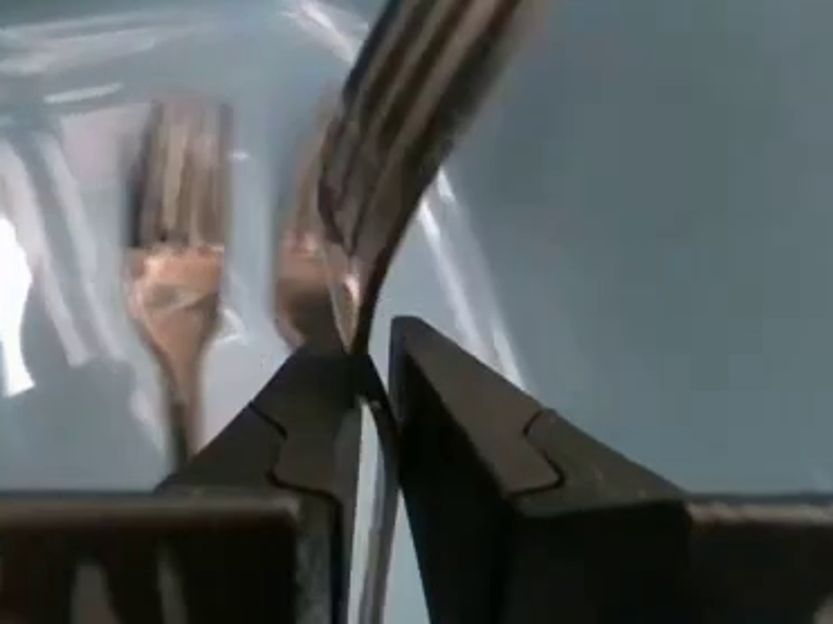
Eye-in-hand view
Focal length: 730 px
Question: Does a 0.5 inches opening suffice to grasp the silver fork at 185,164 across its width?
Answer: Nope.

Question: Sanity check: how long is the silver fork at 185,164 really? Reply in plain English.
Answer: The true length of the silver fork at 185,164, not its pixel size, is 3.0 inches.

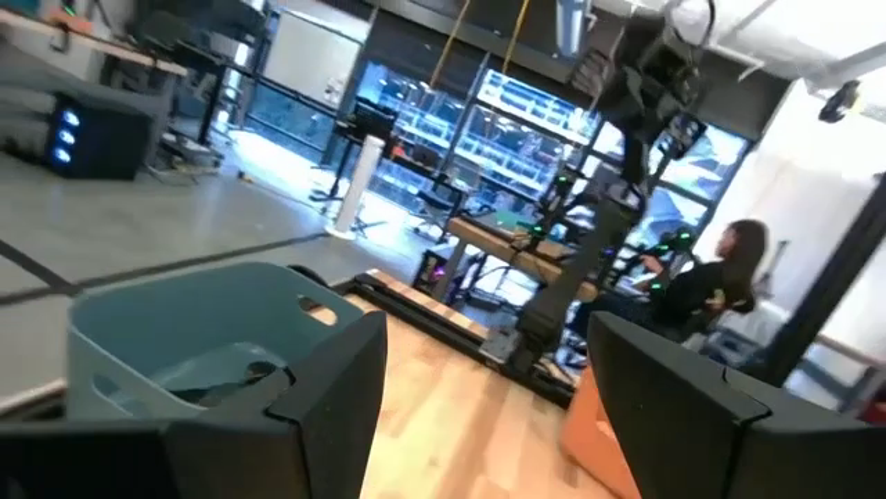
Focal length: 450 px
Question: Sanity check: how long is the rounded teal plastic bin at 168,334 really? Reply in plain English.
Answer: The true length of the rounded teal plastic bin at 168,334, not its pixel size, is 11.2 inches.

